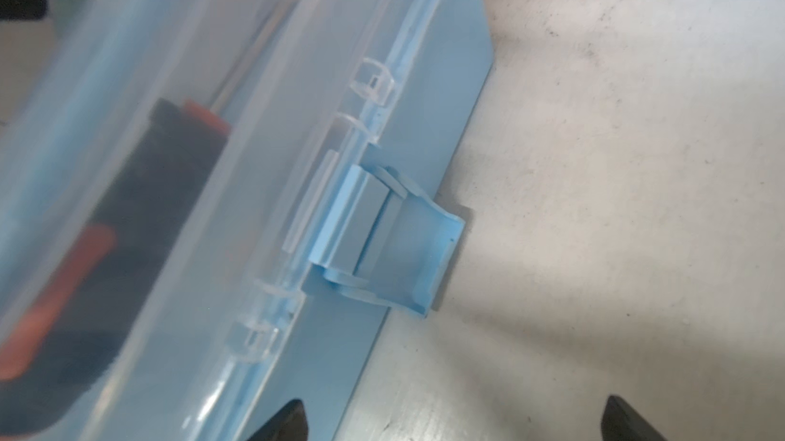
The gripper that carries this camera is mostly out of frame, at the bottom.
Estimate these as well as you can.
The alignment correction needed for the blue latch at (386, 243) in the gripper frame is 2.3 cm left and 2.9 cm up.
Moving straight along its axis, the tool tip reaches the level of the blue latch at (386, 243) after 5.1 cm.
